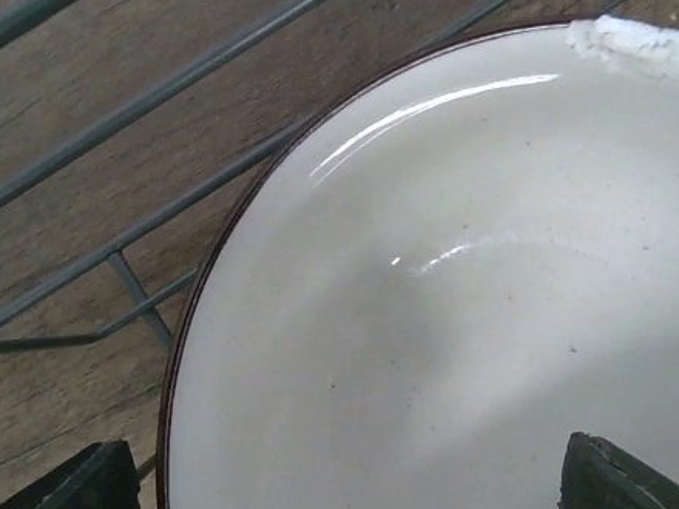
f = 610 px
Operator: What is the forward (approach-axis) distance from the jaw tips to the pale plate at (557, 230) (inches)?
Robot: About 1.3 in.
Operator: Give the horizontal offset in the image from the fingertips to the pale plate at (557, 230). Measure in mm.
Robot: 39 mm right.
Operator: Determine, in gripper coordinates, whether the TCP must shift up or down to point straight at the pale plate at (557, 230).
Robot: Up.
